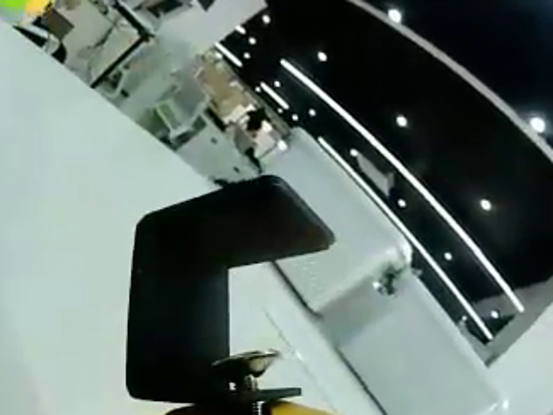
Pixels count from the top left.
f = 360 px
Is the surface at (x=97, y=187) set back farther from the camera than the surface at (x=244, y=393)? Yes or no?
Yes.
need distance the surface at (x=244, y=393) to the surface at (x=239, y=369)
0.3 in.
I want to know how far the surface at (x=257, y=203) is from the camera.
3.8 in.
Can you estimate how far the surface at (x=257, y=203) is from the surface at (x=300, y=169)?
32.0 in.
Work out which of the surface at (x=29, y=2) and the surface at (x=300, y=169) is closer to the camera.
The surface at (x=29, y=2).
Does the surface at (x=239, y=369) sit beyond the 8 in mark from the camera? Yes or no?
No.
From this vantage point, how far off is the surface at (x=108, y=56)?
69.1 in.
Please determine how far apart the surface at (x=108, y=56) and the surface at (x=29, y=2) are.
78.7 in.
